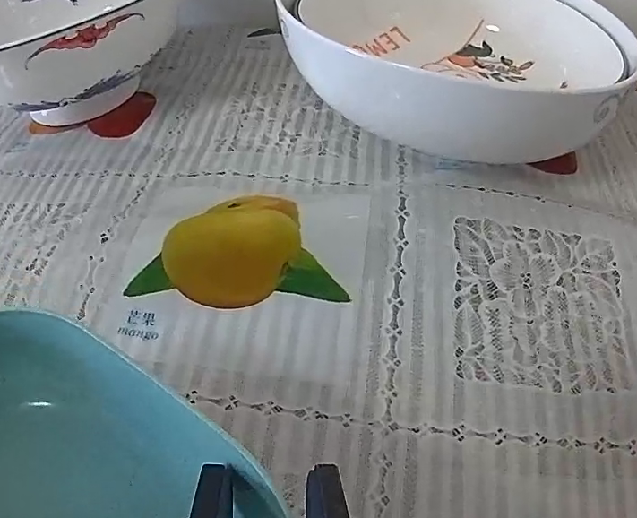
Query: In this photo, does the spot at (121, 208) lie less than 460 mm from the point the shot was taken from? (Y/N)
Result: Y.
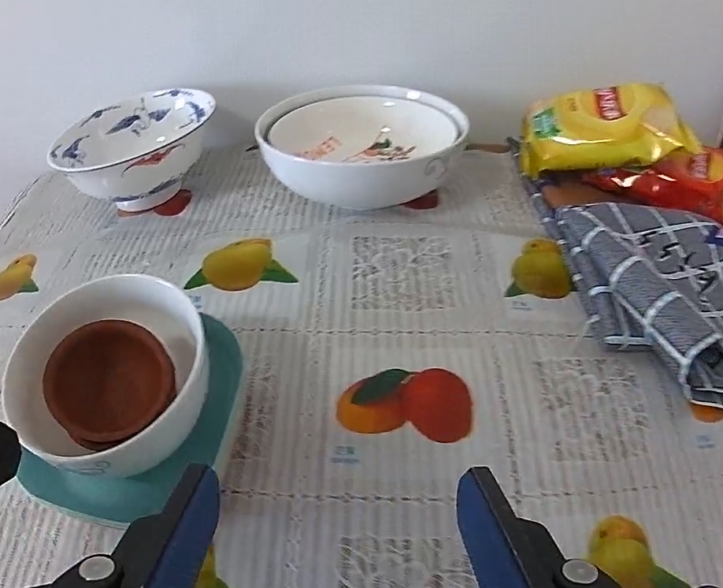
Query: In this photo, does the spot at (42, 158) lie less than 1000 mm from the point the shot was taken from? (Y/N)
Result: Y.
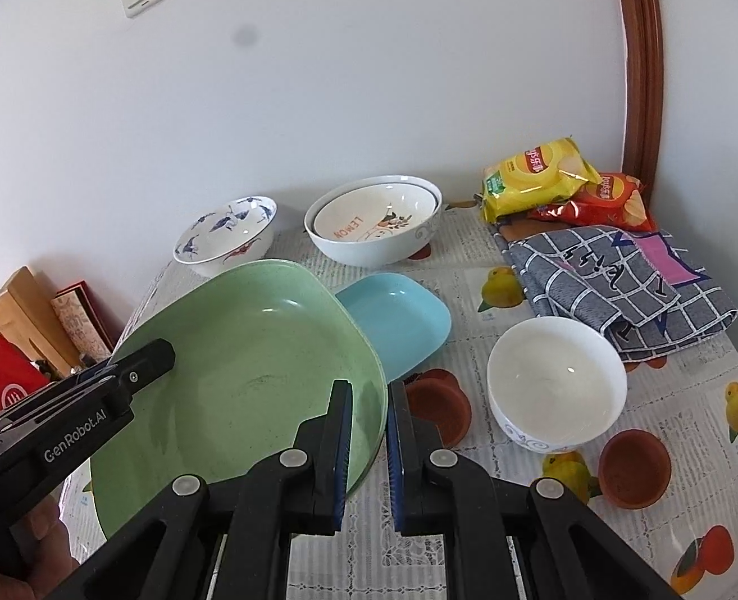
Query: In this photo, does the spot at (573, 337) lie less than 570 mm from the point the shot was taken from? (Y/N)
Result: Y.
